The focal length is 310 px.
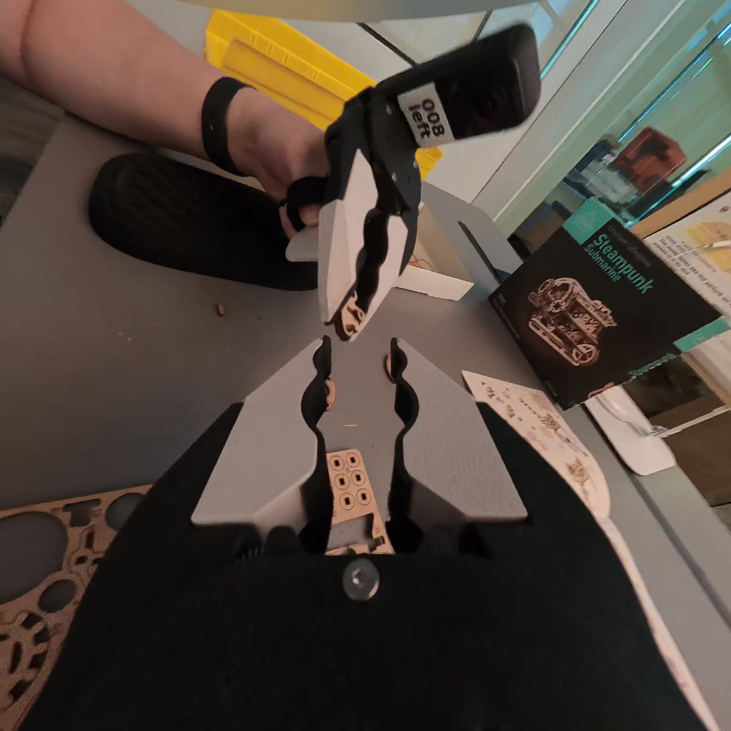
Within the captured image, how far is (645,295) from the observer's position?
1.047ft

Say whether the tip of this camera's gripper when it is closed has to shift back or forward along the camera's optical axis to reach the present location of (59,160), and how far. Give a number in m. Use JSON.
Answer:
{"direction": "forward", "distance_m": 0.084}

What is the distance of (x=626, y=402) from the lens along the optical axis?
49.1 cm

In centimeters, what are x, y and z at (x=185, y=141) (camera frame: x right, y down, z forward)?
(-15.5, -19.2, 26.3)

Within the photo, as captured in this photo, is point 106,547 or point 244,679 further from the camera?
point 106,547

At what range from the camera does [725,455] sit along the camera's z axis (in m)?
1.892

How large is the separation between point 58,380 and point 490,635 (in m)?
0.212

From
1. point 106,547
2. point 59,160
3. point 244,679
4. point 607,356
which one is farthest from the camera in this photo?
point 607,356

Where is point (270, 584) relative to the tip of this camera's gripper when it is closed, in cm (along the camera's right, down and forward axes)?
(-1.4, 4.9, -10.4)

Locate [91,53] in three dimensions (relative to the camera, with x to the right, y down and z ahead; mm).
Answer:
(-206, -235, 231)

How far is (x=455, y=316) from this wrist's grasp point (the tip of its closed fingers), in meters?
0.279

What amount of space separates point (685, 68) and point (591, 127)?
123.4cm

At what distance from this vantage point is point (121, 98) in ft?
0.801

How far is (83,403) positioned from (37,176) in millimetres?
189

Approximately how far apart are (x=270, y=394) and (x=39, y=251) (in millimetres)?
212

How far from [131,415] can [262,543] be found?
144 mm

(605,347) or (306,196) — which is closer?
(306,196)

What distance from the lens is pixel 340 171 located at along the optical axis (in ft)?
0.529

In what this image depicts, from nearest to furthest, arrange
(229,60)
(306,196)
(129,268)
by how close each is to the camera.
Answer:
(306,196)
(129,268)
(229,60)

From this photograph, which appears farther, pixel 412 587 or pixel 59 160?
pixel 59 160

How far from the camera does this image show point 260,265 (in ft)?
0.837

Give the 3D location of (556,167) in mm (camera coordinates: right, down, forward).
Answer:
(1819, -1888, 2921)

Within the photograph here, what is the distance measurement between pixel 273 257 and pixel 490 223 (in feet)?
2.222

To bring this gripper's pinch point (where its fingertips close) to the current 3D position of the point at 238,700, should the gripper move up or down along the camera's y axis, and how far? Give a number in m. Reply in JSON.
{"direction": "down", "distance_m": 0.056}

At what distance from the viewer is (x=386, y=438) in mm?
236

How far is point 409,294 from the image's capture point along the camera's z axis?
37.7cm

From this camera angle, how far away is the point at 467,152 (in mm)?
2909
